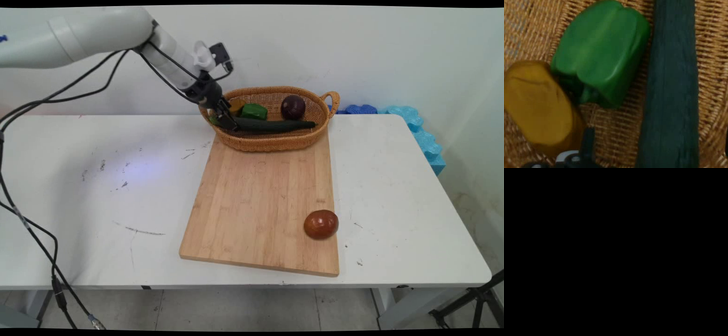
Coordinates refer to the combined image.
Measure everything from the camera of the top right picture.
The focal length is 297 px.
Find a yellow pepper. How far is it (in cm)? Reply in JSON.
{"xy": [540, 106], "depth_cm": 22.6}
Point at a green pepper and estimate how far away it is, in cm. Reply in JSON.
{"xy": [601, 51], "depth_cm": 22.7}
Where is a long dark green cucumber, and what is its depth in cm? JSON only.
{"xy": [670, 96], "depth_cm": 20.0}
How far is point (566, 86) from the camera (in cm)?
24.2
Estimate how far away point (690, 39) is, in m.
0.220
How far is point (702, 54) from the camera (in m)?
0.280
